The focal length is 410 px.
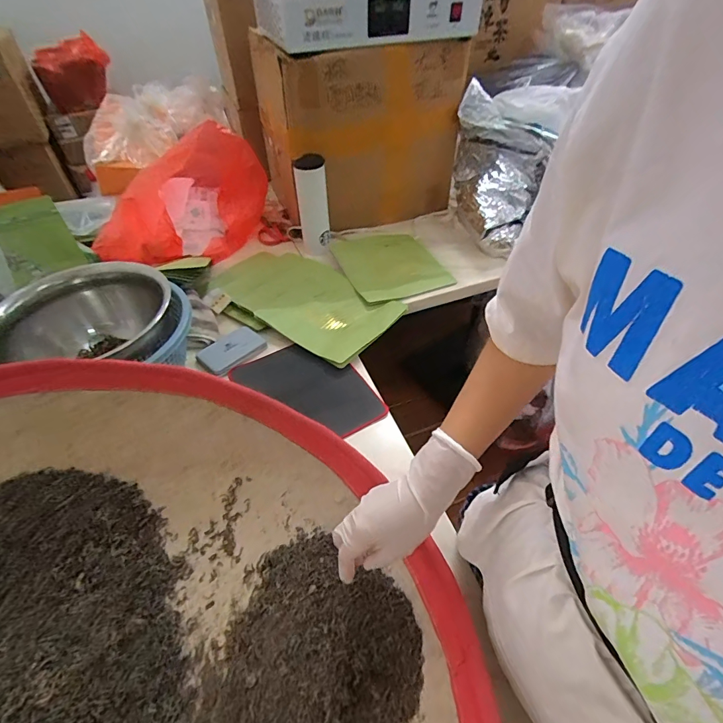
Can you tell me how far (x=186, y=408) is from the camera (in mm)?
602

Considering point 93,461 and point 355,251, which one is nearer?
point 93,461

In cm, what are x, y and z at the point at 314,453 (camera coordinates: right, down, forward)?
(-6.6, 13.0, 56.4)

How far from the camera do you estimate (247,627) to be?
0.451 m

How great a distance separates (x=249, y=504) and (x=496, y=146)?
3.329ft

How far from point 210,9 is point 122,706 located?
4.627 feet

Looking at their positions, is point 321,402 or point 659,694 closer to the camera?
point 659,694

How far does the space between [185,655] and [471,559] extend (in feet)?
1.111

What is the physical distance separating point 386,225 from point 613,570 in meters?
1.016

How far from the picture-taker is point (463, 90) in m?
0.990

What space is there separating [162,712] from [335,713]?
180mm

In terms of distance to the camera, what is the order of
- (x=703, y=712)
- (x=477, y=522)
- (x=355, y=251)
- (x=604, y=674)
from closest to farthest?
(x=703, y=712)
(x=604, y=674)
(x=477, y=522)
(x=355, y=251)

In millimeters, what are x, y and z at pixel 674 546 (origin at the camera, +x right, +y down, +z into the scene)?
(145, 86, 187)

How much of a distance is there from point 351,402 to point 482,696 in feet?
1.439

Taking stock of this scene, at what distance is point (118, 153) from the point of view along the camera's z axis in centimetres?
121.2

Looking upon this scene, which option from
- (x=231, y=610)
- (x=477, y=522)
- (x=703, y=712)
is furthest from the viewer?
(x=231, y=610)

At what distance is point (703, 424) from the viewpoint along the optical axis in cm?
17.3

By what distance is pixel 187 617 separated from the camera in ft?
1.553

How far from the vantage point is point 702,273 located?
6.69 inches

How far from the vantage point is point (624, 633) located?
20.7cm

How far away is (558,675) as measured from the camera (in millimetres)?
290

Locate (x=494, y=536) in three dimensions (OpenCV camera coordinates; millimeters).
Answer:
(131, 174, 397)

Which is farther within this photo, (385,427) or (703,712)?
(385,427)
